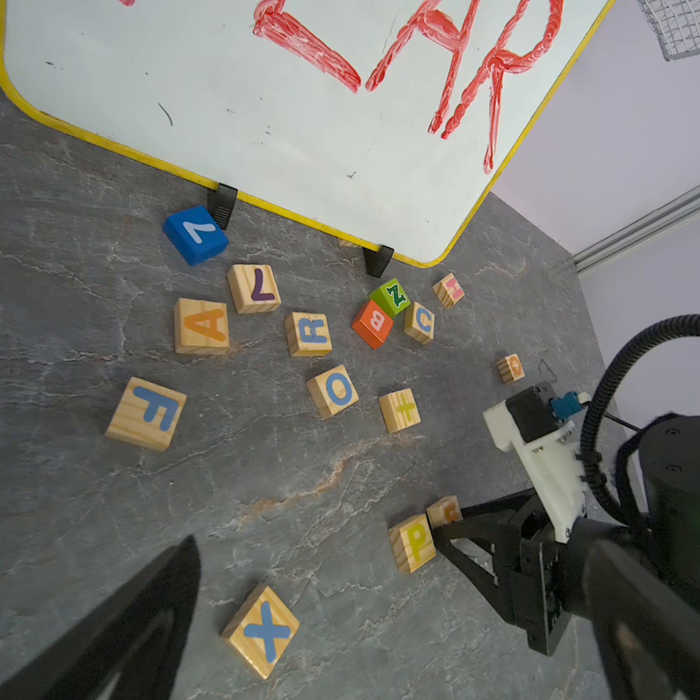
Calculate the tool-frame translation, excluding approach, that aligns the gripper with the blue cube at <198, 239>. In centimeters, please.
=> 12.6 cm to the left, 2.6 cm up
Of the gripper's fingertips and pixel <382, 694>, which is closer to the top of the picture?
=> the gripper's fingertips
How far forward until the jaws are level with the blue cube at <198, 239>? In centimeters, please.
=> approx. 21.2 cm
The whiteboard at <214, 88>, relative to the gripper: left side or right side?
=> left
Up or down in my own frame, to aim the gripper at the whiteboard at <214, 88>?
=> up
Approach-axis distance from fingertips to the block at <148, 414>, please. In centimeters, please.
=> approx. 11.6 cm
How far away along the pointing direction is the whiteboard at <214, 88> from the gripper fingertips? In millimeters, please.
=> approx. 233 mm
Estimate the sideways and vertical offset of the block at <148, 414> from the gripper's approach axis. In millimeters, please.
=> 128 mm to the left, 42 mm down
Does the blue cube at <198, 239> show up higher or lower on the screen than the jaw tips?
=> higher
